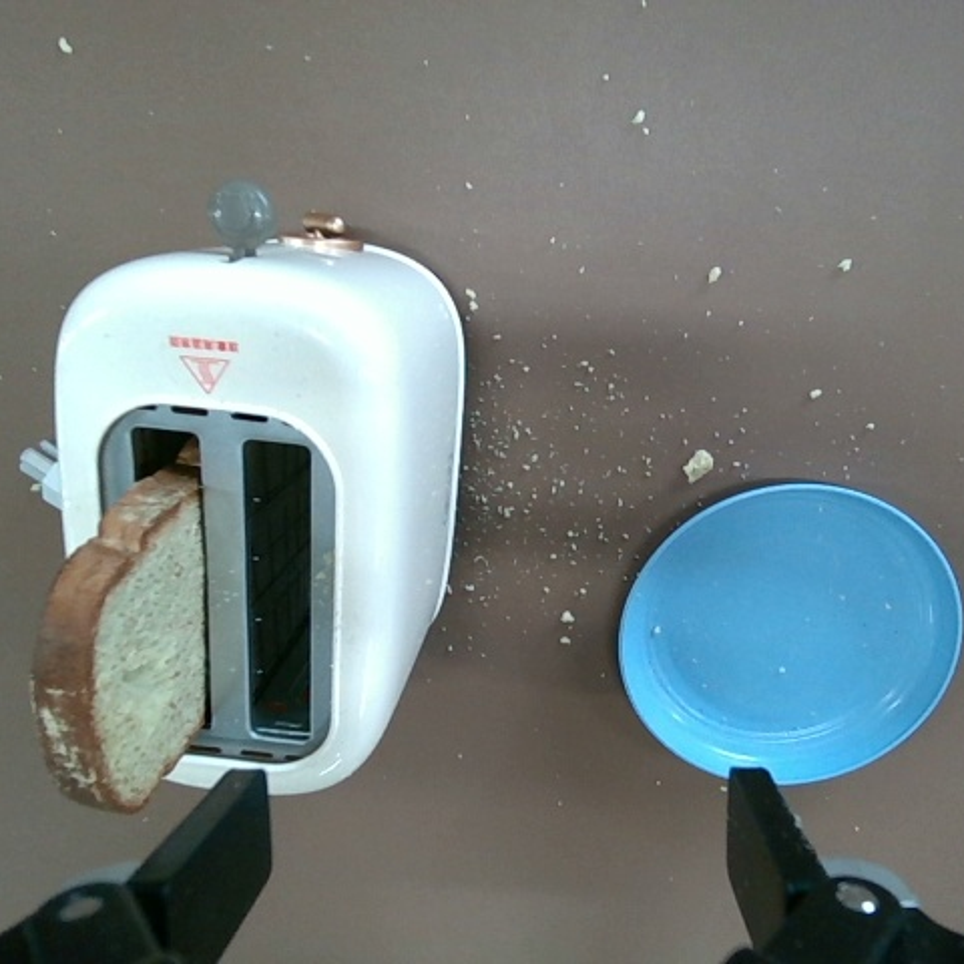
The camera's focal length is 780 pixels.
How far does the hand need to go straight ahead to be even with the blue plate at pixel (794,635)? Roughly is fine.
305 millimeters

how far do I still have to push forward to be even with the toaster at pixel (302,380)
Roughly is fine.
114 millimeters

What's the sideways correction so the jaws line up with the toaster at pixel (302,380)? Roughly is fine.
left: 76 millimeters

To center the gripper on the blue plate at pixel (794,635), go left or right?
right

Along the gripper frame's vertical axis, how far is the toaster at pixel (302,380) from where the gripper points? Roughly is fine.
up: 91 millimeters

